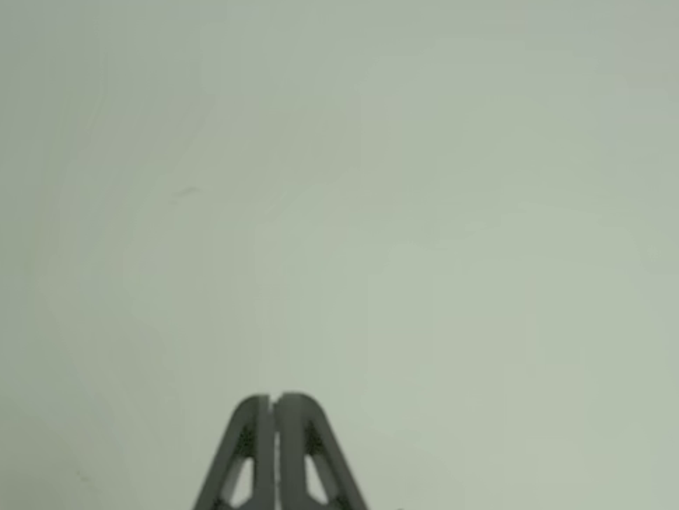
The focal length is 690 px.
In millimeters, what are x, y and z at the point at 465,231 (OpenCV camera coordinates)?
(124, -20, 708)

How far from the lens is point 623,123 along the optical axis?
0.678 metres

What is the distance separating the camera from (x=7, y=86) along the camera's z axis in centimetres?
63.4

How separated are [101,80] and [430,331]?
1.361 feet

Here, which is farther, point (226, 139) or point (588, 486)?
point (588, 486)

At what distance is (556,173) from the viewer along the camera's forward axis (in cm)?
69.2

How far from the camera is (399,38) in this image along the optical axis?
2.103ft

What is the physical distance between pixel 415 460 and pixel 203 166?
1.386 feet

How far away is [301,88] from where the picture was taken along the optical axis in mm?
651

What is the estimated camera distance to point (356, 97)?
65.7cm

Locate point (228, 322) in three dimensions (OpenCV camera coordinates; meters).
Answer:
(-0.119, 0.074, 0.731)

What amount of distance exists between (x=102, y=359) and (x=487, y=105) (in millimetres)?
476

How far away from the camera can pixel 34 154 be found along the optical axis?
2.159 feet

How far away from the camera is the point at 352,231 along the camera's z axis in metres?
0.703

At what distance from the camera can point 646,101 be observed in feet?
2.206

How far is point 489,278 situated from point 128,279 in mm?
376

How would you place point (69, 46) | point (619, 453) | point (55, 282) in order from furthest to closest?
point (619, 453), point (55, 282), point (69, 46)

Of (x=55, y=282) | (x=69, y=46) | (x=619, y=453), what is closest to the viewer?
(x=69, y=46)

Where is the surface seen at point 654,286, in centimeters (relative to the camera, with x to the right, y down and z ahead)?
(32.2, 3.5, 73.9)

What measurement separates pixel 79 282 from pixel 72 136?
15.3 centimetres

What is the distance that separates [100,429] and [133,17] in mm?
456

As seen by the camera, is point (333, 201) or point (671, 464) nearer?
point (333, 201)
